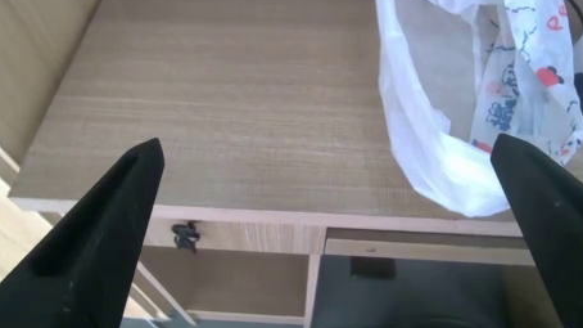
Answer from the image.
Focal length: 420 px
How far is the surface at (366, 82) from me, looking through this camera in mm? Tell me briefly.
Roughly 501 millimeters.
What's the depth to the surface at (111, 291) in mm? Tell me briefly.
Approximately 94 millimeters.
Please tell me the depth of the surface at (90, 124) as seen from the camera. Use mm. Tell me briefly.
Around 460 millimeters.
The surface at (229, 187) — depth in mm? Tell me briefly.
About 419 millimeters.
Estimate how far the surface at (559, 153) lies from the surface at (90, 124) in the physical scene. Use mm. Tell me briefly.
Close to 469 millimeters.
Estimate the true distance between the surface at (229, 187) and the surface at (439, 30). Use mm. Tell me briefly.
Straight line: 337 millimeters.
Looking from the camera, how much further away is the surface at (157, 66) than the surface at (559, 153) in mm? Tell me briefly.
Estimated 123 millimeters.
